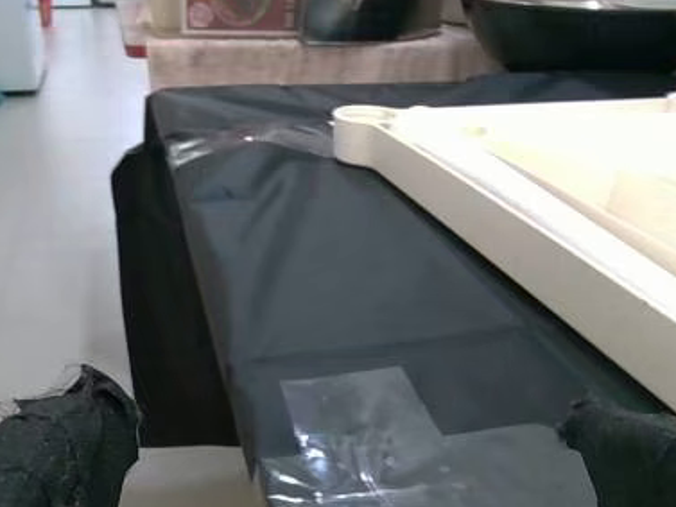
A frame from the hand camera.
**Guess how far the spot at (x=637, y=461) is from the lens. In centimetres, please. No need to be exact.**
9 cm

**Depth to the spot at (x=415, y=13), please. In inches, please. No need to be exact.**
49 in

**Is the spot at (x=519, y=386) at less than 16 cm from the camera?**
Nope

